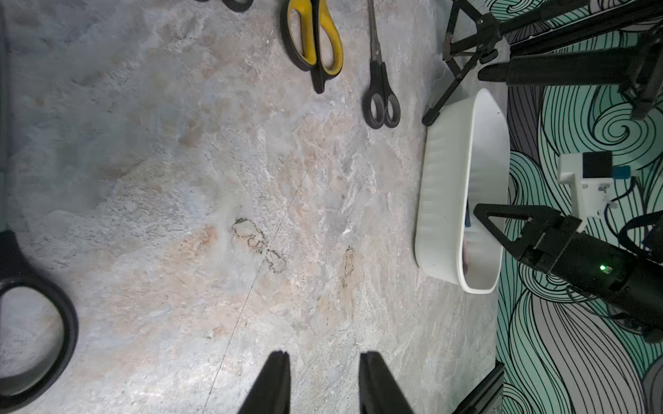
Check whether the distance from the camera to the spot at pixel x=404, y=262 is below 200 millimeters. No.
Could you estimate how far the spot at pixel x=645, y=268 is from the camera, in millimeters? 282 millimeters.
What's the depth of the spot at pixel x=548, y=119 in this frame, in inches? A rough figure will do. 26 inches.
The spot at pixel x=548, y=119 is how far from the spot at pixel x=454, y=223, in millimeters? 539 millimeters.
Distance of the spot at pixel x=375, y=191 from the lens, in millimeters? 306 millimeters.
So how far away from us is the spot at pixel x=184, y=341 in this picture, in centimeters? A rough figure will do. 17 centimeters.
